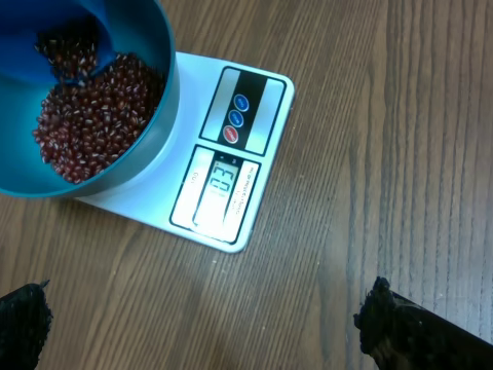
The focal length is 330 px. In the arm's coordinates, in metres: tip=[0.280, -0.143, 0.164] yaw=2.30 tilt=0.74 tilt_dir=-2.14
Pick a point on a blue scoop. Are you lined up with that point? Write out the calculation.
Blue scoop: pixel (16, 41)
Spot straight below the gripper: (262, 283)
Gap right in the picture: about -0.173 m
Gap up in the picture: about 0.177 m
Picture right, in the arm's axes = (cos(yaw), sin(yaw)) = (cos(2.30), sin(2.30)) = (-0.666, 0.746)
Picture up, in the arm's axes = (-sin(yaw), cos(yaw)) = (-0.746, -0.666)
Move = gap right * picture right + gap up * picture up = -0.173 * (-0.666, 0.746) + 0.177 * (-0.746, -0.666) = (-0.017, -0.247) m
Target = tip + move = (0.280, -0.143) + (-0.017, -0.247) = (0.263, -0.390) m
Distance to move = sqrt((-0.017)^2 + (-0.247)^2) = 0.248 m
Lined up (within 0.02 m)? 0.248 >= 0.02, so no
